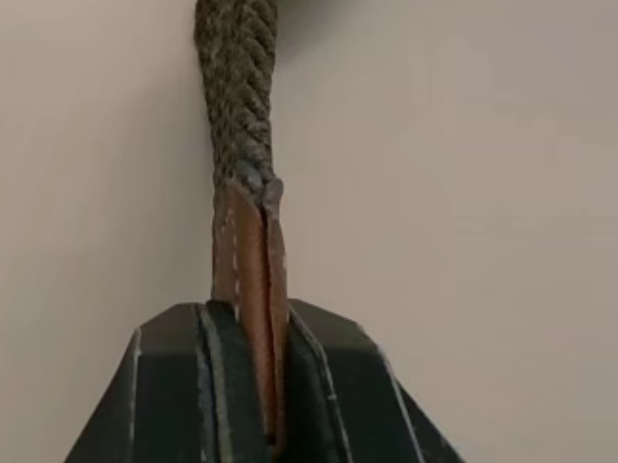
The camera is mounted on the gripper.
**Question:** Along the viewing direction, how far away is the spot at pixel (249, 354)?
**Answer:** ~73 millimetres

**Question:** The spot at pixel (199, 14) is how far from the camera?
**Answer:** ~133 millimetres

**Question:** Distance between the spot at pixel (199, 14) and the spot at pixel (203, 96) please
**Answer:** ~14 millimetres

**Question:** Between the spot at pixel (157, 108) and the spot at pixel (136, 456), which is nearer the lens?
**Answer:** The spot at pixel (136, 456)

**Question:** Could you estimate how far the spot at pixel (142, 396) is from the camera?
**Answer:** ~66 millimetres

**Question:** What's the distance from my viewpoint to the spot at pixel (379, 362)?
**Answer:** ~74 millimetres

